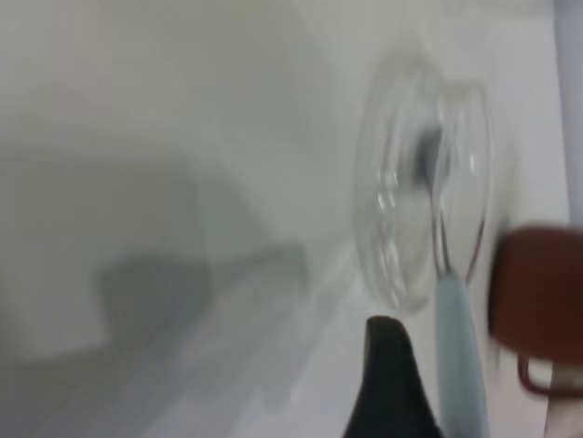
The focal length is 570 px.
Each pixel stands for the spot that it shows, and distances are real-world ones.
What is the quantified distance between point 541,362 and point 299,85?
30.9cm

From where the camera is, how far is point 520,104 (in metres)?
0.417

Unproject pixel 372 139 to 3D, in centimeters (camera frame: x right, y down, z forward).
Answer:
(2.7, -2.6, 18.8)

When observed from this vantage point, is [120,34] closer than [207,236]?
Yes

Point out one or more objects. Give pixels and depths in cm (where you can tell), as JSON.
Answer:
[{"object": "spoon handle", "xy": [458, 362]}, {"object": "lid", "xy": [402, 212], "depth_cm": 21.9}]

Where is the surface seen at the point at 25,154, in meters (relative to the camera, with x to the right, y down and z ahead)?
(-0.038, -0.009, 0.082)

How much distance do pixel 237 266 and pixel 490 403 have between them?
0.346 m

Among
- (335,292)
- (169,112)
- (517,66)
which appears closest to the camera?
(169,112)

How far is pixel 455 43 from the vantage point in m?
0.258

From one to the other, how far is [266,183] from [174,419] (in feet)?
0.185

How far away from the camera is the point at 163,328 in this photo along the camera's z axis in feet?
0.362

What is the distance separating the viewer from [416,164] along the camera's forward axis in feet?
0.748

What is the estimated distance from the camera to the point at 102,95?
0.305 ft

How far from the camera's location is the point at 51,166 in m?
0.086

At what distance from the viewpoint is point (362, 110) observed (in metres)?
0.180

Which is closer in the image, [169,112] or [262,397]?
[169,112]

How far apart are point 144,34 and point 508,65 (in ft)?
1.054

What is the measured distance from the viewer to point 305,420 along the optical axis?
0.546 ft
